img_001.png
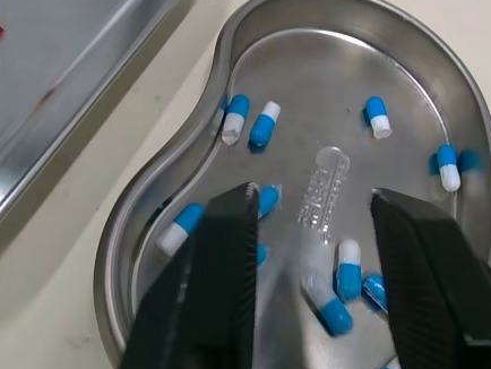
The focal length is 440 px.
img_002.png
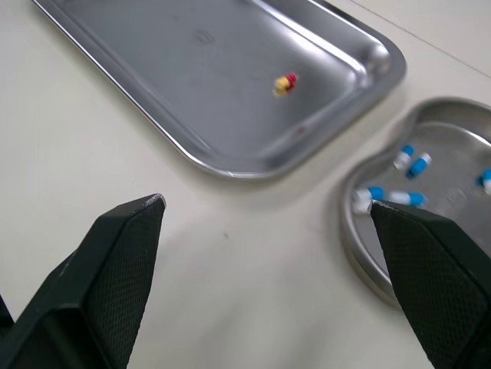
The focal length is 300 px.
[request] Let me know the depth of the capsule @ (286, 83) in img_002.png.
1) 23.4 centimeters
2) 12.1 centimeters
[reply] 1) 23.4 centimeters
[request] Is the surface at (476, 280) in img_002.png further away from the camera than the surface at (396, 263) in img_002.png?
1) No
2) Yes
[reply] 1) No
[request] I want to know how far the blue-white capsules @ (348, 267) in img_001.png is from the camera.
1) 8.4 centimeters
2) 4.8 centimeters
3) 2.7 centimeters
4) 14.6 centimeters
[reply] 4) 14.6 centimeters
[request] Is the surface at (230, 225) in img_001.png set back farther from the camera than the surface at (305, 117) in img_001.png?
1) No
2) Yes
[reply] 1) No
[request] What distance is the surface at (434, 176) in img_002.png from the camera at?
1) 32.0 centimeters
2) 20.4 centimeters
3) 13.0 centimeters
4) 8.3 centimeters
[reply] 2) 20.4 centimeters
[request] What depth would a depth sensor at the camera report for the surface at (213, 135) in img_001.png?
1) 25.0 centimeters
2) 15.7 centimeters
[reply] 2) 15.7 centimeters
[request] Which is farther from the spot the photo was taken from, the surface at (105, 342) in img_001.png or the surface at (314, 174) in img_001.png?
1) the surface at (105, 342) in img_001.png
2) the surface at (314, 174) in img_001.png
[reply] 2) the surface at (314, 174) in img_001.png
